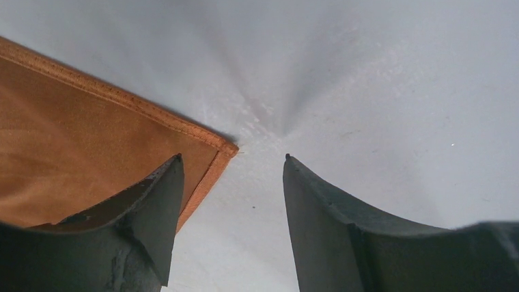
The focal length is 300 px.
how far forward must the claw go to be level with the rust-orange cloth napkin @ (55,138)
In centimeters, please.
1.9 cm

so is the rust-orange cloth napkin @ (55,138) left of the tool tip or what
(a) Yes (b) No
a

